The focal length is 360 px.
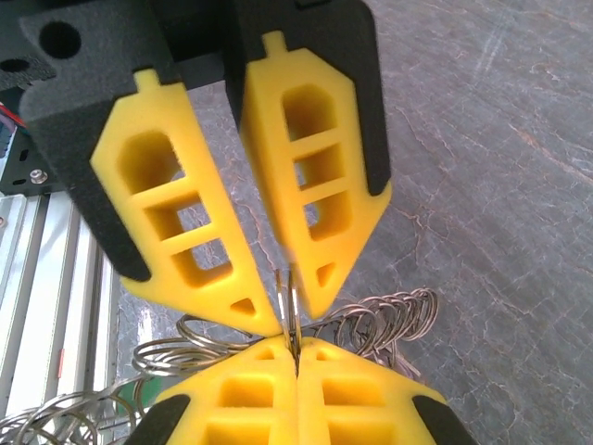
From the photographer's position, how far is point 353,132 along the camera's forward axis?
0.252ft

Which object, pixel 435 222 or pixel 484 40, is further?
pixel 484 40

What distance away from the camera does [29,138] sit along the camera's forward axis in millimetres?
352

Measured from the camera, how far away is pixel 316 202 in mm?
91

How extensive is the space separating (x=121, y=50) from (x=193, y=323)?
0.22 metres

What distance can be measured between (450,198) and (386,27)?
0.981 feet

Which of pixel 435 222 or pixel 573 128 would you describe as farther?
pixel 573 128

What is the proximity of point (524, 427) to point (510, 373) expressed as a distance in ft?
0.10

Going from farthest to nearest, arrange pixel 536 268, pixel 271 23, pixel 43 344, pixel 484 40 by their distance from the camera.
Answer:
pixel 484 40, pixel 536 268, pixel 43 344, pixel 271 23

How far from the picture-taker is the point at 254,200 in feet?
1.03

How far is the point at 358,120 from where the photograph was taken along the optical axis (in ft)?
0.25

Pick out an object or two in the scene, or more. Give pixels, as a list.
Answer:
- keyring (389, 316)

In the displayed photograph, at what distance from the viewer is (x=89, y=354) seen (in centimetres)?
24.4

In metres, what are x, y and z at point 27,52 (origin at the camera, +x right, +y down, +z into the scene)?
(-0.055, -0.034, 0.073)

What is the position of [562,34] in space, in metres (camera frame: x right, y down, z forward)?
(0.349, -0.245, 0.477)

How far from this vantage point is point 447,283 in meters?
0.27

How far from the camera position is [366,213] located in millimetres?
85

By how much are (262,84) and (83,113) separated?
0.03m
